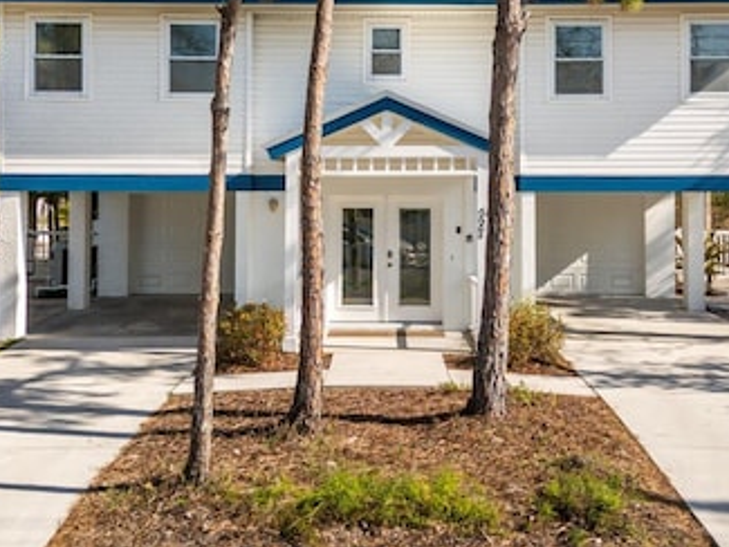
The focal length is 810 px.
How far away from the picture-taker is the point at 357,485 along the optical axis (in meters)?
6.13

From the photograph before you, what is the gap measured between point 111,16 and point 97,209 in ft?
21.7

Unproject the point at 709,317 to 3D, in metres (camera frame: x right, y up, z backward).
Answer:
(6.45, -0.80, -15.02)

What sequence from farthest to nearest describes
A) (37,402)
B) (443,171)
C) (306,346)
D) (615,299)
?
(615,299)
(443,171)
(37,402)
(306,346)

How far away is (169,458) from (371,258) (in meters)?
7.11

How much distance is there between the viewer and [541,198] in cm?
1732

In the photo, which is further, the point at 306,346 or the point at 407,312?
the point at 407,312

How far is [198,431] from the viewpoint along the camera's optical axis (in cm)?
652

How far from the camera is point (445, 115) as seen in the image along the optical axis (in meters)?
13.7

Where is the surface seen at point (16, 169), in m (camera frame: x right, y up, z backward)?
(-5.62, 1.71, -13.17)

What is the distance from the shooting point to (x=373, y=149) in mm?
12640

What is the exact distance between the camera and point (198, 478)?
21.5 feet

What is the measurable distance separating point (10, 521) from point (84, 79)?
881cm

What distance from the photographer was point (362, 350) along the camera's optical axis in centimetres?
1212

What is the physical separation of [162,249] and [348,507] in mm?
13762

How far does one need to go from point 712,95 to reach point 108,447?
10490 millimetres

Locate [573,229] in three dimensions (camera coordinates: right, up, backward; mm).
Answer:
(4637, 986, -17791)

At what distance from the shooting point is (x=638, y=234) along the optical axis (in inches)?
695

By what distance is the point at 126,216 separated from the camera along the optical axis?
1814 centimetres

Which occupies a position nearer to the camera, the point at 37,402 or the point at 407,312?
the point at 37,402

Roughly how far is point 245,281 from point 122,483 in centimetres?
713

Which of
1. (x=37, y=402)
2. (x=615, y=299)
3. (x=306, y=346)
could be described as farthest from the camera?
(x=615, y=299)

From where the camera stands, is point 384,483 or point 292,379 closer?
point 384,483
